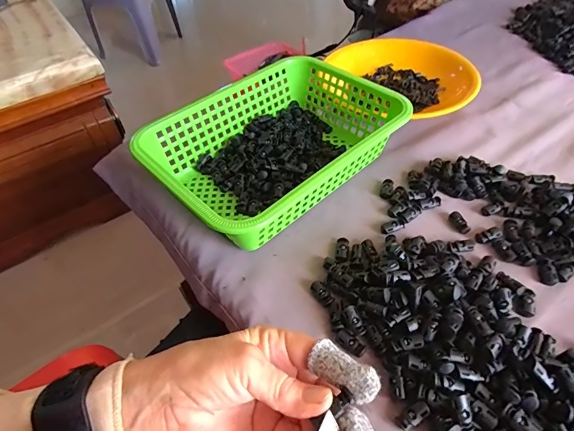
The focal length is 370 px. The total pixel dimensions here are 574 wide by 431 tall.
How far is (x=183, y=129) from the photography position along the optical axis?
47.5 cm

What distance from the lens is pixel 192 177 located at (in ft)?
1.625

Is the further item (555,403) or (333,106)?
(333,106)

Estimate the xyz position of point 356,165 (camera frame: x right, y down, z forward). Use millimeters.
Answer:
(86, -61, 463)

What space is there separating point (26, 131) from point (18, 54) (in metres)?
0.179

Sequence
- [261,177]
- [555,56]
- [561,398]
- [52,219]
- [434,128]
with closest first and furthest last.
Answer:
[561,398]
[261,177]
[434,128]
[555,56]
[52,219]

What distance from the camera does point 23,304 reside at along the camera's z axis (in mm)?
1078

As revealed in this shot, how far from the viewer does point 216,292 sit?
0.389 metres

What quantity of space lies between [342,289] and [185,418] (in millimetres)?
193

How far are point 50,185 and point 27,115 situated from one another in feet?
0.622

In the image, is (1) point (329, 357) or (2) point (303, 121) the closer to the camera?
(1) point (329, 357)

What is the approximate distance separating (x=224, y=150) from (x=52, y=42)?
0.671 m

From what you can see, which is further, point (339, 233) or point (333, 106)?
point (333, 106)

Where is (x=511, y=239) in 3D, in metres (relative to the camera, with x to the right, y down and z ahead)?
(0.244, 0.026, 0.406)

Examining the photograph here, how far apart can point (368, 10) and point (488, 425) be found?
3.230 feet

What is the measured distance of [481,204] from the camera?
0.446m

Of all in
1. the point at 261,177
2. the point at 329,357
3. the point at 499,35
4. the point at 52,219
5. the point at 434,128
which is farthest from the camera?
the point at 52,219

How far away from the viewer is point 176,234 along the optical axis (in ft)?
1.445

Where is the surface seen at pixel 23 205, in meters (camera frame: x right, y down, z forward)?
(-0.660, -0.025, 0.935)

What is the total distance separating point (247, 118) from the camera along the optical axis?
1.764 feet

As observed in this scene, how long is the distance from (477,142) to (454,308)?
0.296 meters

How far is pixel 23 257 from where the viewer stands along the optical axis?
3.389 ft

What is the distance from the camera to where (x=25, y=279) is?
1.063 meters
